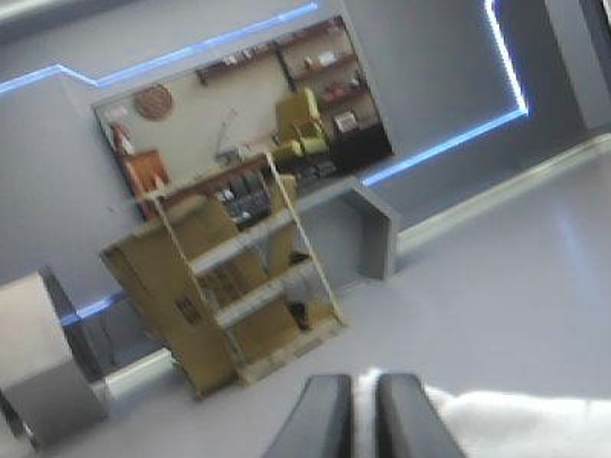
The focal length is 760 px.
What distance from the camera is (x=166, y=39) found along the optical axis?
5.464 m

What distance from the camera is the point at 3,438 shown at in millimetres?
4936

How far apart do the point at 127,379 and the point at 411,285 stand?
2.052 metres

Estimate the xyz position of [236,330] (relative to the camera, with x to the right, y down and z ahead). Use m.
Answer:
(-0.403, 0.597, 4.510)

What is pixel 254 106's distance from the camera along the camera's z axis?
18.365 ft

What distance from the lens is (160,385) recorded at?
5106 mm

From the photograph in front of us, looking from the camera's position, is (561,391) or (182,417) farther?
(182,417)

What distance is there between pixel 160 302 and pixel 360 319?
119.4 centimetres

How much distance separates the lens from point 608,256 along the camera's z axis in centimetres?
395.8

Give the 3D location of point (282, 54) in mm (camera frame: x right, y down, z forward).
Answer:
(-166, -1286, 5594)

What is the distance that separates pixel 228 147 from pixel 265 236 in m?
1.179

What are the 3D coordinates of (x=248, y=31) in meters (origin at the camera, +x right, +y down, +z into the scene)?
(-0.408, -1.441, 5.568)

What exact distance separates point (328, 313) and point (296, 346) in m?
0.339

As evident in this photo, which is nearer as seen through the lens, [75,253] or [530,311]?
[530,311]

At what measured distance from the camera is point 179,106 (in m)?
5.506

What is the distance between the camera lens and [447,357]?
3.570 metres

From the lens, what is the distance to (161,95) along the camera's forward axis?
17.955 feet

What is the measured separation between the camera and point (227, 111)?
5.570m

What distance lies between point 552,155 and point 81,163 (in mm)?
3567

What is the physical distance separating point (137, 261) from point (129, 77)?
1652 millimetres
